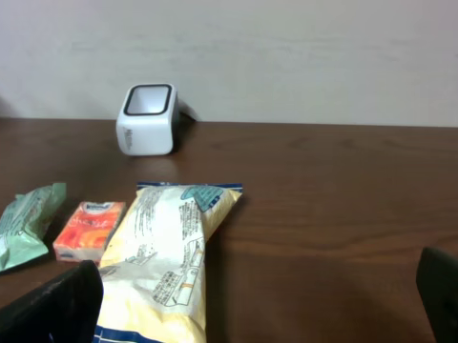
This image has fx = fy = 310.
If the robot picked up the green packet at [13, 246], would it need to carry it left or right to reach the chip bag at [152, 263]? right
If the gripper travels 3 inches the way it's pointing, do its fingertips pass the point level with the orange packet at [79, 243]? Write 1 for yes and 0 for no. 0
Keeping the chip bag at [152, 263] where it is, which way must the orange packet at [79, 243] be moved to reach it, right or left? right
